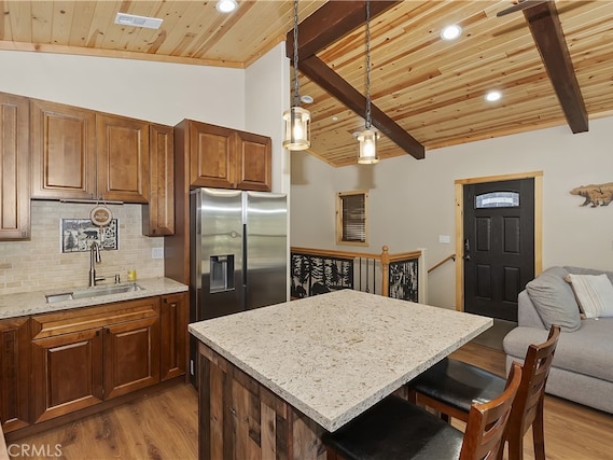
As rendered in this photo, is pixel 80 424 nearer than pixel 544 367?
No

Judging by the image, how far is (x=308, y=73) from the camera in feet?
12.1

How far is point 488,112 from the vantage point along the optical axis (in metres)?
4.33

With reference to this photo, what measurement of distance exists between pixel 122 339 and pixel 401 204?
4816 millimetres

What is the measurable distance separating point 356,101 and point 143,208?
2.81m

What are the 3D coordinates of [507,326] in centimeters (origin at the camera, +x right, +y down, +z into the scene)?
(279, 134, 465)

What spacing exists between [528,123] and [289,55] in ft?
11.0

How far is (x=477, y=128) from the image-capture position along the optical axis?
4757 mm

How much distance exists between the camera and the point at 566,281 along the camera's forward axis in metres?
3.54

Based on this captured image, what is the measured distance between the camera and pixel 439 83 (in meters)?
3.85

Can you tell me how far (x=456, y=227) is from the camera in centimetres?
523

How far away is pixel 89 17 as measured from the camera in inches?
93.7

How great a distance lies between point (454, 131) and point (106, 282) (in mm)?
4867

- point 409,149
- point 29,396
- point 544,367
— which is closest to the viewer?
point 544,367

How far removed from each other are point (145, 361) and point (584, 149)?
17.7 ft

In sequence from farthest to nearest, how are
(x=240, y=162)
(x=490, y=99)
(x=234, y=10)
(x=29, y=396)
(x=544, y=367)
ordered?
(x=490, y=99), (x=240, y=162), (x=234, y=10), (x=29, y=396), (x=544, y=367)

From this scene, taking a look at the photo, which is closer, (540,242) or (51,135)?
(51,135)

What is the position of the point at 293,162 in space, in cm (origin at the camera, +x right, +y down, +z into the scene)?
(-28, -144, 694)

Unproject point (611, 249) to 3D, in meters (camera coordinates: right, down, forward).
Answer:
(3.60, 0.23, 4.00)

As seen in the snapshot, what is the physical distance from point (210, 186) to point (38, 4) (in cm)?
167

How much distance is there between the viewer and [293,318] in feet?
5.63

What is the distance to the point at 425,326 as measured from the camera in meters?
1.61
